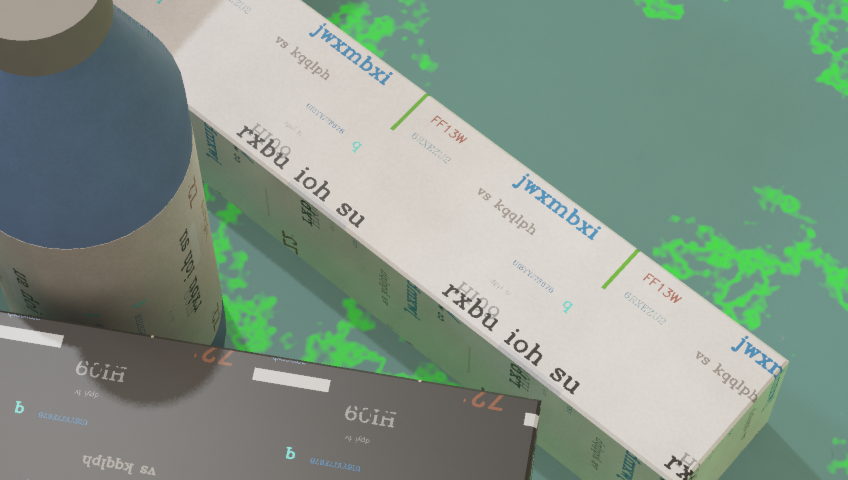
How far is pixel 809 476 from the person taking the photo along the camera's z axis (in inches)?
21.77

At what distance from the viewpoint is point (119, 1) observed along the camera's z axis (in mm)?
573

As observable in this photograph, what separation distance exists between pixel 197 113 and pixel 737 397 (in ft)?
0.509

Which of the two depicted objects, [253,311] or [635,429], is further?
[253,311]

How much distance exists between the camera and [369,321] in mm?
573

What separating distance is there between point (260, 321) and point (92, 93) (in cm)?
14.2

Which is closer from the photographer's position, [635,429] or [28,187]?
[28,187]

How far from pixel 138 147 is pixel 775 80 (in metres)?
0.220

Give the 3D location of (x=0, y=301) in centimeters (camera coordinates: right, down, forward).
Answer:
(-11.2, 1.6, 57.5)

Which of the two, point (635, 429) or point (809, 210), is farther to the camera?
point (809, 210)

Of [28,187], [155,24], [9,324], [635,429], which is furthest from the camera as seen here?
[155,24]

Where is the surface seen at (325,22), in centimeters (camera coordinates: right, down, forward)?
(-2.6, -5.7, 57.1)

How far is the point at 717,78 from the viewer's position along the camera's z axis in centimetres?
60.8

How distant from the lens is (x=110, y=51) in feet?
1.455

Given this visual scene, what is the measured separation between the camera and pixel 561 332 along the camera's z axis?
52.9 centimetres

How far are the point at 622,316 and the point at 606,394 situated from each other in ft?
0.070

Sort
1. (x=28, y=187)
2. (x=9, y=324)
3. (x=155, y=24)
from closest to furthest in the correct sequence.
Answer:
1. (x=28, y=187)
2. (x=9, y=324)
3. (x=155, y=24)

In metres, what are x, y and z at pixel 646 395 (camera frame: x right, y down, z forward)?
(0.053, 0.037, 0.521)

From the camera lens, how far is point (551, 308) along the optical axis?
20.94 inches

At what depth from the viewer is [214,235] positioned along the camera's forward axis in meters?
0.585

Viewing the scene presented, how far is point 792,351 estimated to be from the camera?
56.9 centimetres

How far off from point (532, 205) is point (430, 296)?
0.036 m

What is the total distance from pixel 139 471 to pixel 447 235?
0.111 meters
